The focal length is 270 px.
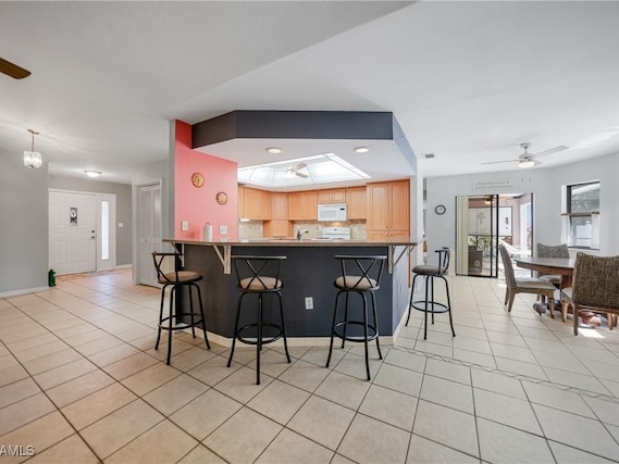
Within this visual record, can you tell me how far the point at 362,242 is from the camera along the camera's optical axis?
2.52 m

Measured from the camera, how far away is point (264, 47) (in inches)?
71.3

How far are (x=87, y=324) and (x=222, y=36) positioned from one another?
352cm

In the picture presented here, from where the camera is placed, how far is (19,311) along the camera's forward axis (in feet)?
12.1

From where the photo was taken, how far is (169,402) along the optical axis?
1.80m

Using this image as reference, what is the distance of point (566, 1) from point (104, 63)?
3014 mm

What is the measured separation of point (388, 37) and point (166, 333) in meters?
3.42

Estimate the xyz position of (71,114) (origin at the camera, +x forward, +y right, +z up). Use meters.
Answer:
(2.97, -2.65, 1.31)

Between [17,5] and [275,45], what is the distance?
4.79 feet

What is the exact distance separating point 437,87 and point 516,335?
2.69m

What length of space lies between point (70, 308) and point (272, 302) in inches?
132

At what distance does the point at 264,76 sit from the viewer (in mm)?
2164

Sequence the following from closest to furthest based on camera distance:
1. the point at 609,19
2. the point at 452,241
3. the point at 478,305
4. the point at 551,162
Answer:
the point at 609,19
the point at 478,305
the point at 551,162
the point at 452,241

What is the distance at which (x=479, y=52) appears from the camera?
1.88 meters

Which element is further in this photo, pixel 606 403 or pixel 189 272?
pixel 189 272

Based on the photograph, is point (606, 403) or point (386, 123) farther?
point (386, 123)

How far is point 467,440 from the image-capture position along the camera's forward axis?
4.86ft

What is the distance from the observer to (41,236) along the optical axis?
15.8 feet

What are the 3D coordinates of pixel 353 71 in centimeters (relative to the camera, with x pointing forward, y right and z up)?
(210, 34, 126)

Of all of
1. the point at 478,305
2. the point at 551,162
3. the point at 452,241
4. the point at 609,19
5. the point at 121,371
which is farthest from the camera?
the point at 452,241

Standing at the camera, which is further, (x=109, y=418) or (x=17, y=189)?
(x=17, y=189)

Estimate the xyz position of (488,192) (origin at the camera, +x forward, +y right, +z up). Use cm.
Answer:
(613, 409, 89)

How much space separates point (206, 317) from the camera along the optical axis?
2.83m
